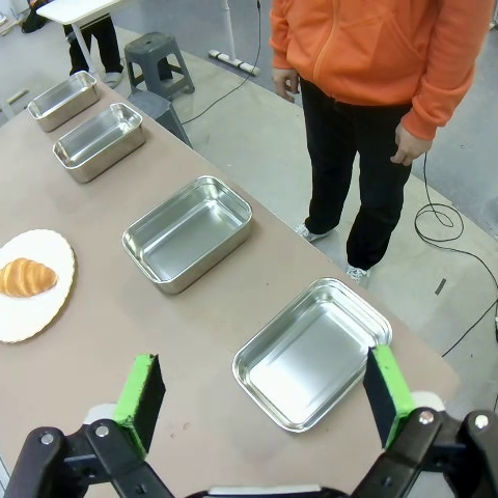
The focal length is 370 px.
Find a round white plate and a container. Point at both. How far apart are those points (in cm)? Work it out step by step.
Round white plate: at (9, 319), depth ≈ 54.9 cm
Container: at (304, 360), depth ≈ 47.5 cm
Gap across the image ≈ 48.1 cm
Depth gap = 54.9 - 47.5 = 7.4 cm
Straight-line distance = sqrt(gap across the image^2 + depth gap^2) = sqrt(48.1^2 + 7.4^2) = 48.7 cm
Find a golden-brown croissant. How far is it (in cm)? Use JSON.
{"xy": [23, 277], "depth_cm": 55.1}
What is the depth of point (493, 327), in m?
1.274
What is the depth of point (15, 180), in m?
0.743
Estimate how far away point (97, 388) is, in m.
0.483
